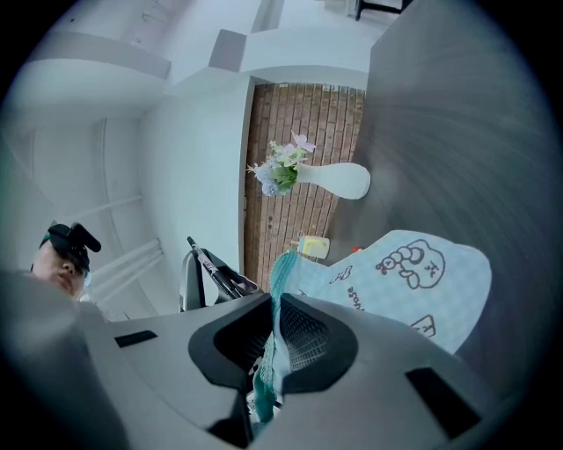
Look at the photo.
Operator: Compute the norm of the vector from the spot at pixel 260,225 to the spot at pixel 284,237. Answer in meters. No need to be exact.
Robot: approx 0.23 meters
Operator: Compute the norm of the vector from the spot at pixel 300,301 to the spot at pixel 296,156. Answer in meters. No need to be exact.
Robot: approx 0.31 meters
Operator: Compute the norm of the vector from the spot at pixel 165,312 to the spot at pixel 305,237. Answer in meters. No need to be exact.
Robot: approx 3.18 meters
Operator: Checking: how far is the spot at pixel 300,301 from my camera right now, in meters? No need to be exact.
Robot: It's roughly 0.09 meters from the lens.
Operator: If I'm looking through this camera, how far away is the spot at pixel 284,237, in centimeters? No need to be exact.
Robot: Somewhere near 113 centimeters.
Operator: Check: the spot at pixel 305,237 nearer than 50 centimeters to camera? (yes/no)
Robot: no
